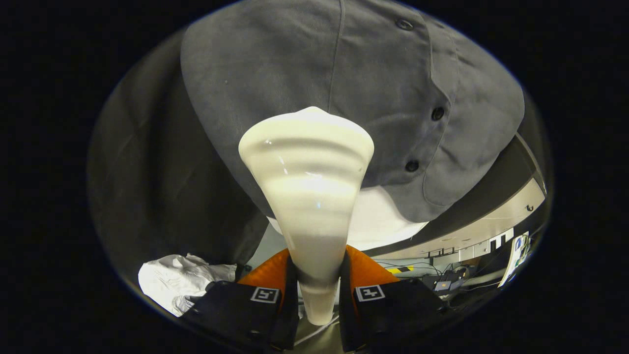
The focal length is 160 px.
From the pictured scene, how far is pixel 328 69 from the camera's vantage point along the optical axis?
0.086 m

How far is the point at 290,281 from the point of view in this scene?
3.28 inches

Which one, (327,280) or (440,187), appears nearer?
(327,280)

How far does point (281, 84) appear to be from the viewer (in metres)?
0.095

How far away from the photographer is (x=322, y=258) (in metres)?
0.103

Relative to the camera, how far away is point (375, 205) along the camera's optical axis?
203 millimetres

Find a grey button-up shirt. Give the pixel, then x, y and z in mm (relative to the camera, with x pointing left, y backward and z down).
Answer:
(314, 73), at (3, -89, -89)

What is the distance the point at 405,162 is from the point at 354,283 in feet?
0.445

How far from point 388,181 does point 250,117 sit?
0.159 m

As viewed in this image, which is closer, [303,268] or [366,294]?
[366,294]

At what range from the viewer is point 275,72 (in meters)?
0.086

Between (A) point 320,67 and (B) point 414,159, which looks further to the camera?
(B) point 414,159

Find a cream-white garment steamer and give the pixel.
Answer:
(308, 187)

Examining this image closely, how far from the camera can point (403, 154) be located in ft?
0.461

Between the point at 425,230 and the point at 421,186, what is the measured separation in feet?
0.863

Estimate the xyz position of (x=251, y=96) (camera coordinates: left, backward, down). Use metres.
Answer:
(0.053, -0.100, -0.078)

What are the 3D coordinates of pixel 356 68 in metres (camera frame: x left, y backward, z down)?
(-0.026, -0.083, -0.094)

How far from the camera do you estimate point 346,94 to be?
0.330ft

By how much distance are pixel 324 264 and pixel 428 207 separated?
0.548 ft

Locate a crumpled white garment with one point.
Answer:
(172,282)
